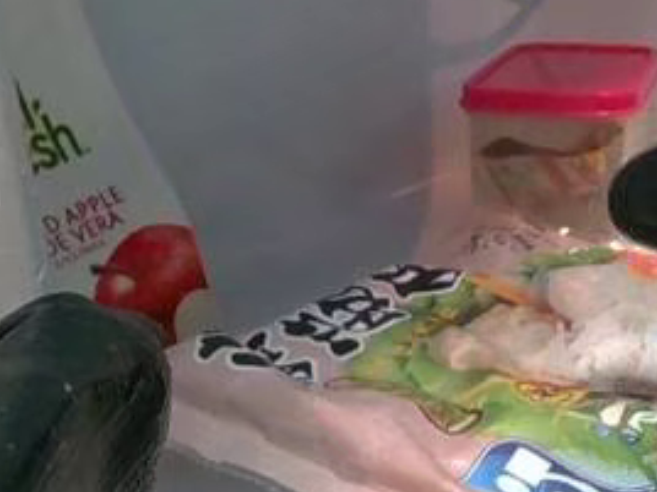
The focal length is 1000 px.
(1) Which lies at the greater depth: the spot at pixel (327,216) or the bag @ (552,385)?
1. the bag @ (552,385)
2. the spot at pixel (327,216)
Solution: 2
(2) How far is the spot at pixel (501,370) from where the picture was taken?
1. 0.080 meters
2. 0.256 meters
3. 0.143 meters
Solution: 2
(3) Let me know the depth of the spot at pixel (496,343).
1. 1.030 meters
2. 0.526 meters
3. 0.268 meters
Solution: 3
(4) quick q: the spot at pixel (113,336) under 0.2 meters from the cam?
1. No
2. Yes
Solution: 2
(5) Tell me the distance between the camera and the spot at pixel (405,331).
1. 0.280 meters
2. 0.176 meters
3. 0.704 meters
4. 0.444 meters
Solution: 1
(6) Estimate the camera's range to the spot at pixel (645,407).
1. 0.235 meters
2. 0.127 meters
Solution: 1
